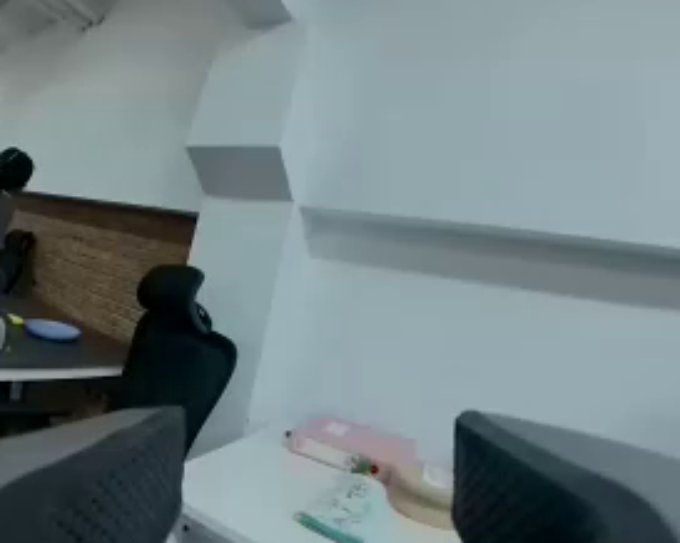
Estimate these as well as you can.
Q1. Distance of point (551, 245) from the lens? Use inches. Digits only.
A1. 43.4

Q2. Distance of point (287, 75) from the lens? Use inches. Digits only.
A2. 43.9

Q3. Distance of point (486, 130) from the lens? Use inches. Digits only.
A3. 41.4

